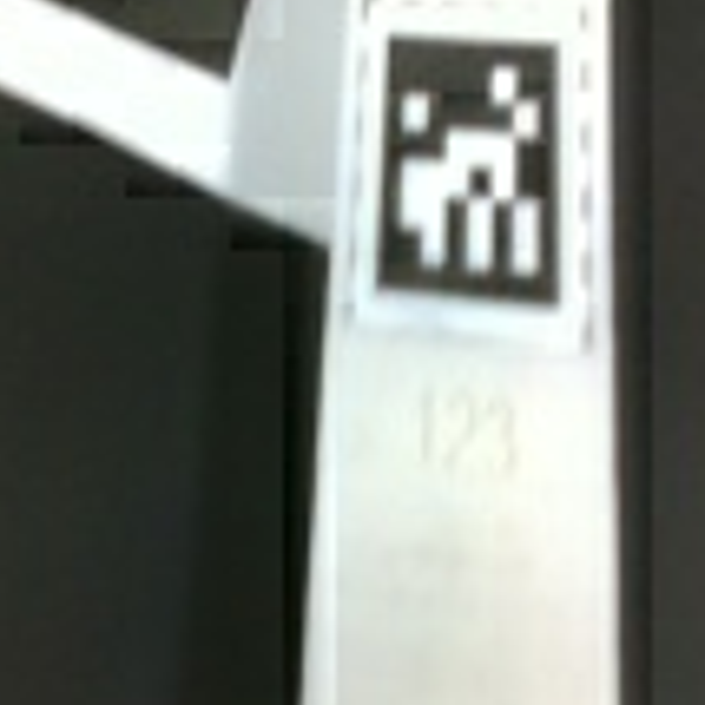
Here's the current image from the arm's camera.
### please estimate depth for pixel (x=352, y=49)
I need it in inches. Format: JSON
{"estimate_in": 4.9}

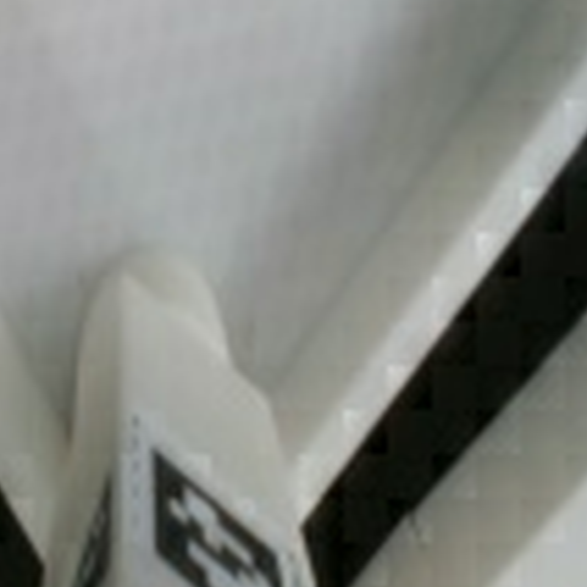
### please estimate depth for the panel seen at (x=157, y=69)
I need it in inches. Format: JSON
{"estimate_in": 7.0}

